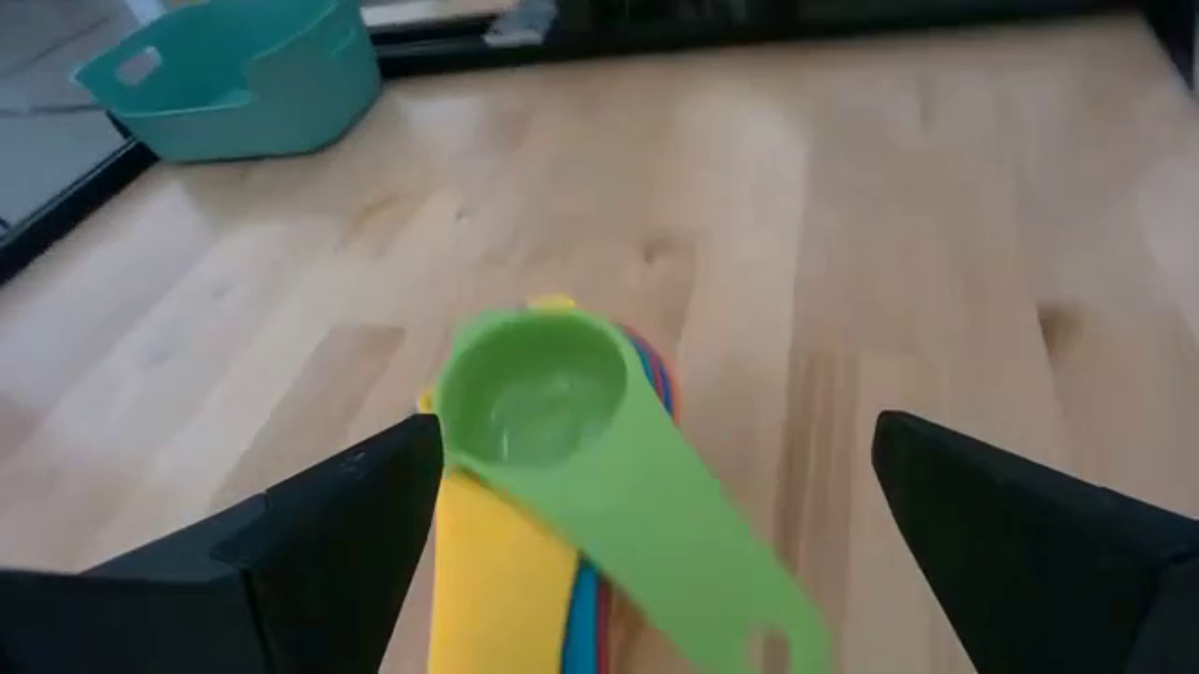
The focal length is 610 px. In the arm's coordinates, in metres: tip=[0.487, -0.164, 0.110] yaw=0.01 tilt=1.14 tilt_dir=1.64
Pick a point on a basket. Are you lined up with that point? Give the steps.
Basket: pixel (281, 102)
Spot straight below the gripper: (676, 569)
Error right in the picture ≈ -0.249 m
Error up in the picture ≈ 0.358 m
Picture right, in the arm's axes = (cos(yaw), sin(yaw)) = (cos(0.01), sin(0.01)) = (1.000, 0.010)
Picture up, in the arm's axes = (-sin(yaw), cos(yaw)) = (-0.010, 1.000)
Move = error right × picture right + error up × picture up = -0.249 × (1.000, 0.010) + 0.358 × (-0.010, 1.000) = (-0.253, 0.356) m
Target = tip + move = (0.487, -0.164) + (-0.253, 0.356) = (0.234, 0.192) m
Distance to move = √((-0.253)² + 0.356²) = 0.437 m
Lined up (within 0.02 m)? 0.437 ≥ 0.02, so no
